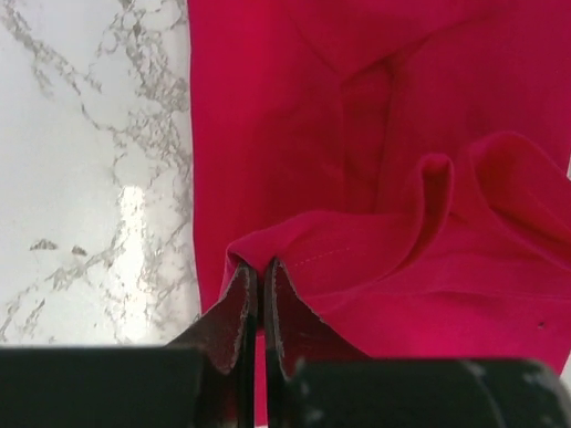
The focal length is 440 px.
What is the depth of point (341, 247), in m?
0.173
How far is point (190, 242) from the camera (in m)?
0.268
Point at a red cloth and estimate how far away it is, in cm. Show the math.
Pixel: (387, 96)
Edge pixels: (195, 160), (568, 160)
Size in pixels = 568 − 195 = 373 px
Physical size ≈ 23.5 cm
Distance from the camera = focal length × physical size / size in pixels = 440 × 23.5 / 373 = 27.7 cm
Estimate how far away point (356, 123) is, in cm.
26.2
